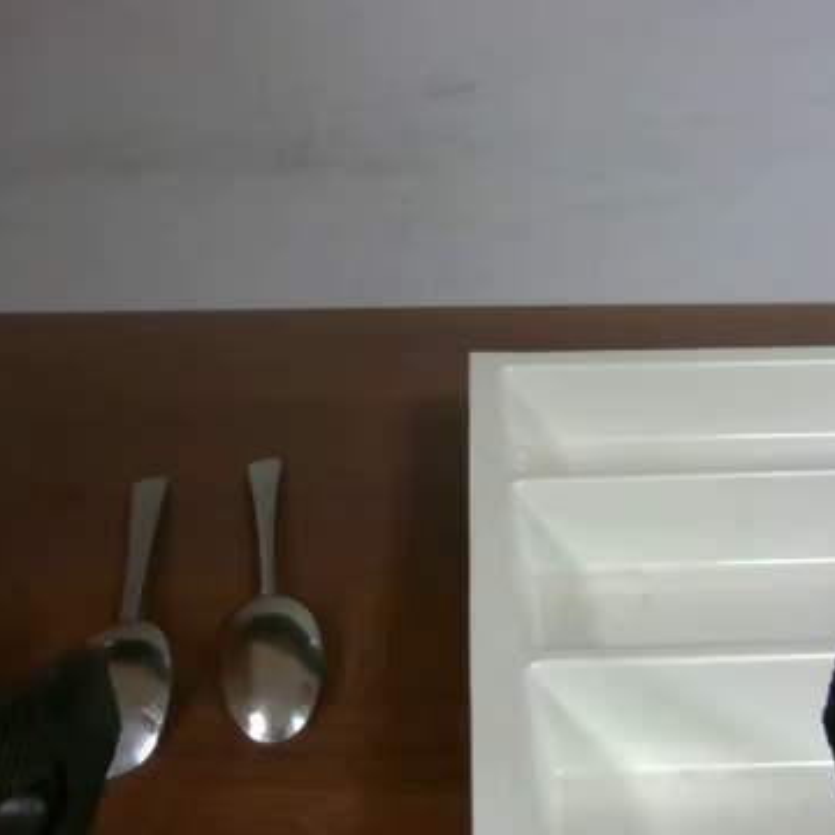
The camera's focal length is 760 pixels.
Q1. Distance of the spoon at pixel [272, 641] from the gripper fingertips?
1: 11 cm 2: 23 cm 3: 5 cm 4: 3 cm
A1. 2: 23 cm

